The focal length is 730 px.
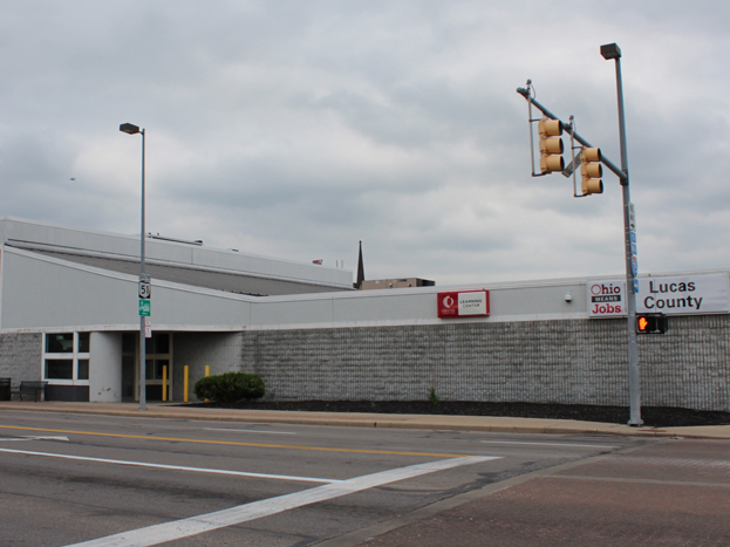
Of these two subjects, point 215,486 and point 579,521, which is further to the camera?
point 215,486

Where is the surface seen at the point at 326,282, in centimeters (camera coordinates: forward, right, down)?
(4775, -254, 62)

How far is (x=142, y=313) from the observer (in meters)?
24.6

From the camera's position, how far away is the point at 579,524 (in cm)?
715

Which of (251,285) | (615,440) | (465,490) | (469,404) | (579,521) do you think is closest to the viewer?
(579,521)

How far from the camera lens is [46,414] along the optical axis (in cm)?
2395

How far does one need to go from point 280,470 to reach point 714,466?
6.51 metres

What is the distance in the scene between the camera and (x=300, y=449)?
1324 cm

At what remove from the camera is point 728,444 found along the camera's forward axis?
14.3m

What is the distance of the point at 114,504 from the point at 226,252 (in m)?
34.3

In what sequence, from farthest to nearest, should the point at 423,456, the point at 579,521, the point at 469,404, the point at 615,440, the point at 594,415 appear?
the point at 469,404, the point at 594,415, the point at 615,440, the point at 423,456, the point at 579,521

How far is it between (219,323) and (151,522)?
71.1ft

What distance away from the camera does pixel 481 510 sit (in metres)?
7.74

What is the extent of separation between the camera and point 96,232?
36261mm

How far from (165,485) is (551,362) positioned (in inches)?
615

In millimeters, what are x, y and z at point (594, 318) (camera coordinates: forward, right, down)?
(21978, 6954, 1350)

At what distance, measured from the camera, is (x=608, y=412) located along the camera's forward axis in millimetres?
19775

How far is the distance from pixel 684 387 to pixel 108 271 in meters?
21.5

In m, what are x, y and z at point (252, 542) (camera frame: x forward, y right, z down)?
(6.54, -1.01, 2.43)

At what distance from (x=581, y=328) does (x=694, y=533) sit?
52.2ft

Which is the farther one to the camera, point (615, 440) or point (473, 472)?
point (615, 440)

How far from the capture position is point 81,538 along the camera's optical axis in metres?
6.81

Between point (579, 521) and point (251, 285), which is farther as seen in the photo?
point (251, 285)
